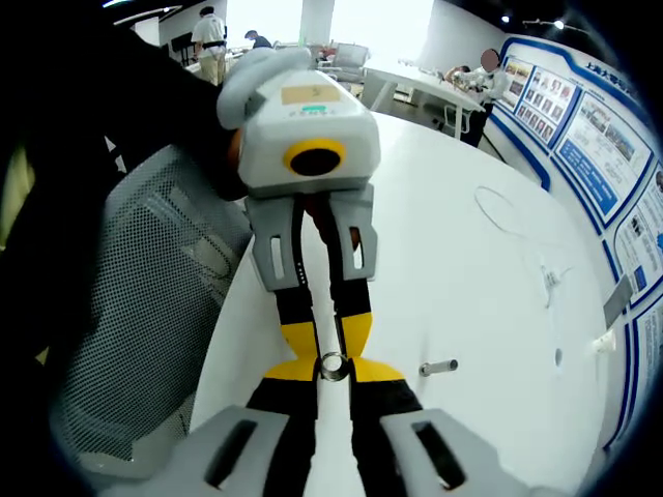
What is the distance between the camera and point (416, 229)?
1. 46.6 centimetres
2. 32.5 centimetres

2

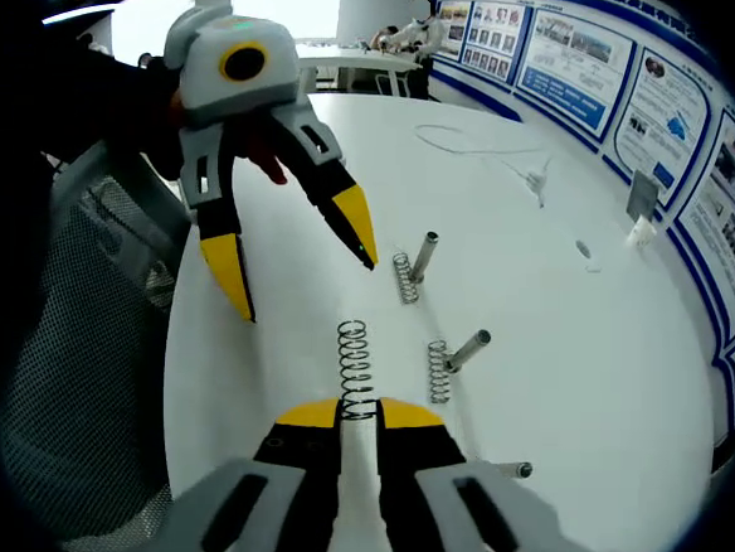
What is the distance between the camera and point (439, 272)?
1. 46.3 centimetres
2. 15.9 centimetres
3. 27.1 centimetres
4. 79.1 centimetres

3

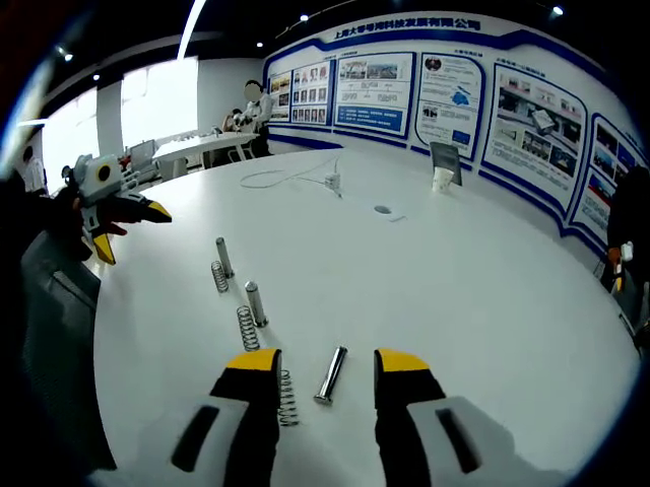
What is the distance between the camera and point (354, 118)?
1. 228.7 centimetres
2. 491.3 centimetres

1

